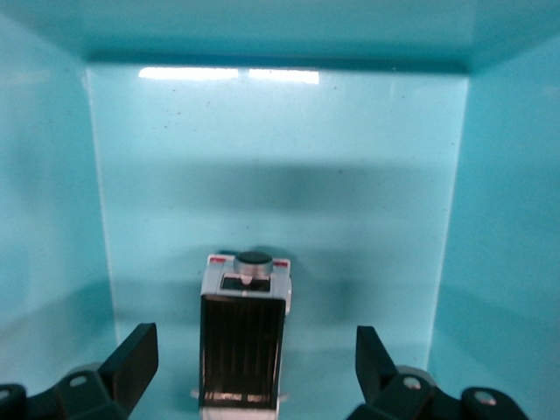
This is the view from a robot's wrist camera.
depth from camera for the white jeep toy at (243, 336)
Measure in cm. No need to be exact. 17
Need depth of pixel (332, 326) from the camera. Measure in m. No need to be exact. 0.23
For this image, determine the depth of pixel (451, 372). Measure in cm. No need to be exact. 22
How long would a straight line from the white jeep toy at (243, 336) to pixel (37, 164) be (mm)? 127
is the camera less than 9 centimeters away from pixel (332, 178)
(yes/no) No
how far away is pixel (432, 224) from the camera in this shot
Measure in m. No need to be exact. 0.22
